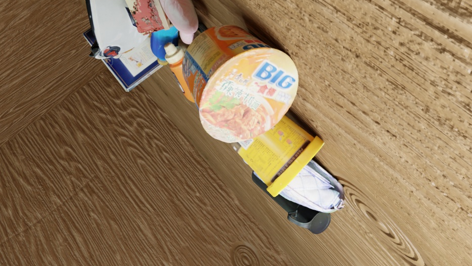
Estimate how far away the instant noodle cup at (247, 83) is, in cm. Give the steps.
Edge pixels: (232, 24), (232, 143)
True size across the view ≈ 16.9 cm
Size in the image = 143 − 24 = 119 px
Focal length ≈ 470 px
Distance from the camera = focal length × true size / size in the image = 470 × 16.9 / 119 = 66.7 cm
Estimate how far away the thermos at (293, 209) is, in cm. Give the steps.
Edge pixels: (251, 178), (330, 221)
True size across the view ≈ 21.6 cm
Size in the image = √((330 − 251)² + (221 − 178)²) = 90 px
Distance from the camera = focal length × true size / size in the image = 470 × 21.6 / 90 = 112.8 cm
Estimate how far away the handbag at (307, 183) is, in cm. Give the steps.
Edge pixels: (296, 174), (339, 209)
True size across the view ≈ 10.7 cm
Size in the image = √((339 − 296)² + (209 − 174)²) = 55 px
Distance from the camera = focal length × true size / size in the image = 470 × 10.7 / 55 = 91.4 cm
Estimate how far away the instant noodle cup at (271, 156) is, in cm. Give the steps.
Edge pixels: (318, 137), (266, 189)
True size across the view ≈ 12.0 cm
Size in the image = √((318 − 266)² + (189 − 137)²) = 74 px
Distance from the camera = focal length × true size / size in the image = 470 × 12.0 / 74 = 76.2 cm
